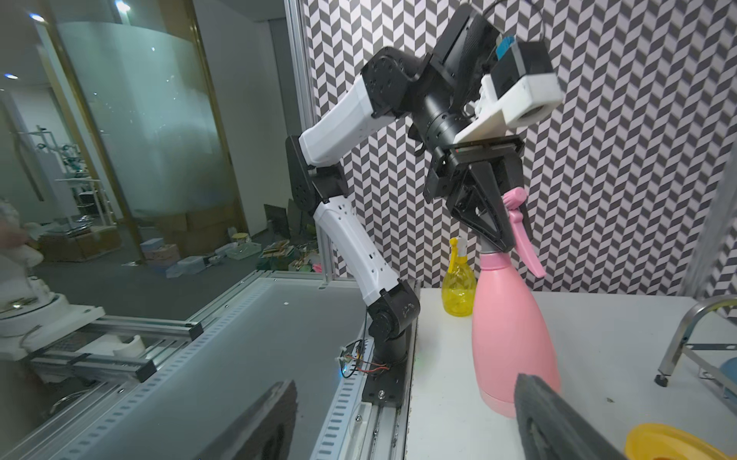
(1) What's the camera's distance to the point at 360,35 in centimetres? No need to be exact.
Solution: 58
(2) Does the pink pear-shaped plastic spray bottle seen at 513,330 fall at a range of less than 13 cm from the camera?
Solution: No.
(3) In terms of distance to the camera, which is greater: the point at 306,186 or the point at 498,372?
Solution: point at 306,186
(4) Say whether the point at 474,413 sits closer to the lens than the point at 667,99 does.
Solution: Yes.
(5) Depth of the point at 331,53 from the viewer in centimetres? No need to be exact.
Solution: 61
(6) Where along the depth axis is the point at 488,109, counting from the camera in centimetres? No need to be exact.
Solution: 22
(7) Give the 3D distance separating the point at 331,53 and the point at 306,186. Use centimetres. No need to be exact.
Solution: 37
